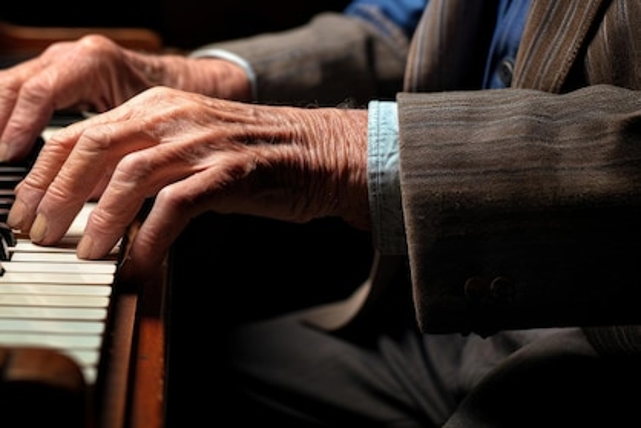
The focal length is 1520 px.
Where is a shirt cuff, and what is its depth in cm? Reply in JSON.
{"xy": [385, 180], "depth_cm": 71.8}
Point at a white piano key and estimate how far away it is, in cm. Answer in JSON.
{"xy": [40, 339], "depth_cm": 61.8}
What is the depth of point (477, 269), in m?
0.68
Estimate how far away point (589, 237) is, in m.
0.67
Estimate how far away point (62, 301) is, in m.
0.65
